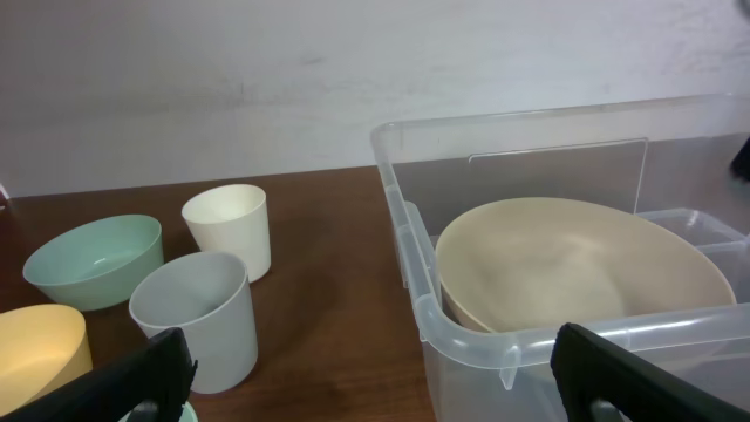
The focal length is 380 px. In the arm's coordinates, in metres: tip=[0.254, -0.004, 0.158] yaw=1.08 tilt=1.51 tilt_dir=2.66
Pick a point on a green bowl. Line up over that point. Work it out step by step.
Green bowl: at (91, 264)
Spot straight below the gripper: below the picture
Offset right in the picture ≈ -0.324 m
Offset up in the picture ≈ 0.265 m
Picture right, in the arm's axes = (cos(yaw), sin(yaw)) = (cos(1.08), sin(1.08)) = (0.471, 0.882)
Picture up, in the arm's axes = (-sin(yaw), cos(yaw)) = (-0.882, 0.471)
Move = offset right × picture right + offset up × picture up = -0.324 × (0.471, 0.882) + 0.265 × (-0.882, 0.471) = (-0.386, -0.161) m
Goal = tip + move = (0.254, -0.004) + (-0.386, -0.161) = (-0.132, -0.165) m
Distance to move = √((-0.386)² + (-0.161)²) = 0.418 m
Lined up before moving (within 0.02 m)? 0.418 ≥ 0.02, so no
